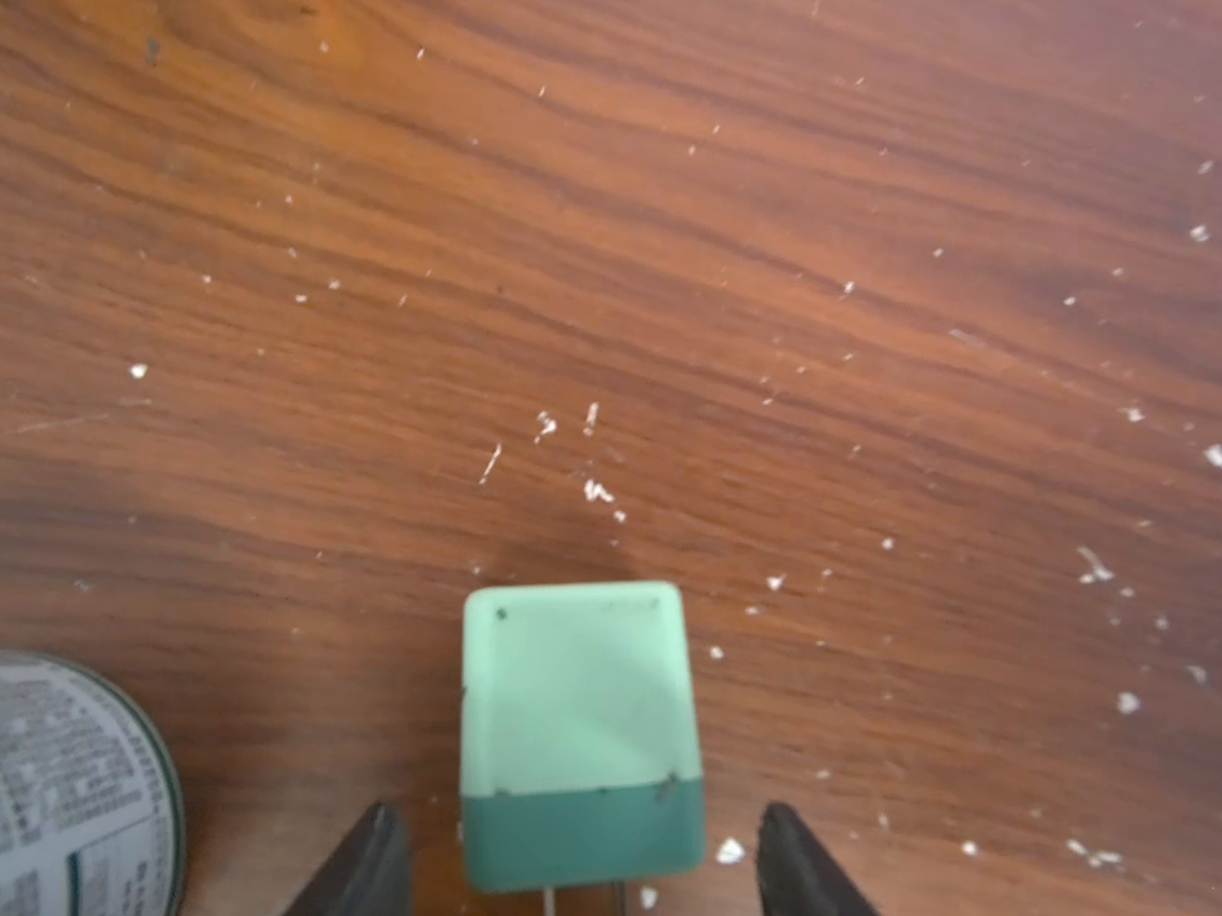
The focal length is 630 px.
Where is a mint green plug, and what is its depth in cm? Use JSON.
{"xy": [581, 750], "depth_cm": 10.2}
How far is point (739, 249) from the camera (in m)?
0.164
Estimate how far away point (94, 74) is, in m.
0.151
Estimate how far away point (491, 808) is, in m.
0.098
